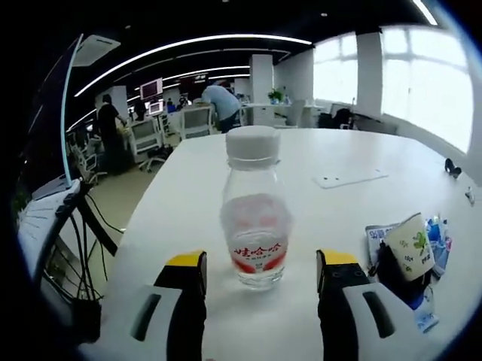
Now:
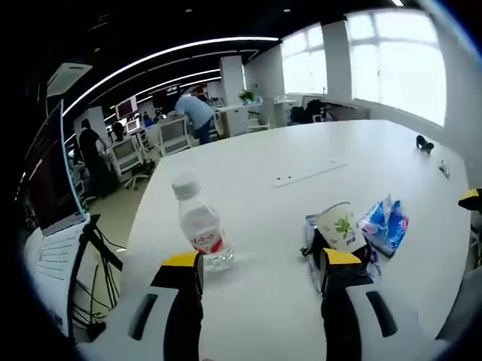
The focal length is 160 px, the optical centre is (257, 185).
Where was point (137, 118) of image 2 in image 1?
[161, 102]
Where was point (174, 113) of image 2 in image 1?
[200, 100]
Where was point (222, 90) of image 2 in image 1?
[250, 87]
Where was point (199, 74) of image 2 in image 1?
[228, 69]
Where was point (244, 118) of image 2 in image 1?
[271, 117]
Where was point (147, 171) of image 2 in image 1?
[164, 155]
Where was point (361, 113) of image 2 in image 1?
[389, 128]
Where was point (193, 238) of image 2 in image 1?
[241, 249]
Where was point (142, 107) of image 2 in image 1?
[167, 93]
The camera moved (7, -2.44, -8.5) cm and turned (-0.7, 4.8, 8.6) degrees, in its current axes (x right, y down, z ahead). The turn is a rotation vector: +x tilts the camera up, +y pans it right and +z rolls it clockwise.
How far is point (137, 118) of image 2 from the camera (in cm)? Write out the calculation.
Same point in image 1: (161, 102)
Lens distortion: too large to triangulate
Depth: about 225.5 cm
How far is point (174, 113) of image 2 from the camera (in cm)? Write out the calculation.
Same point in image 1: (200, 100)
Lens distortion: too large to triangulate
Depth: about 195.0 cm
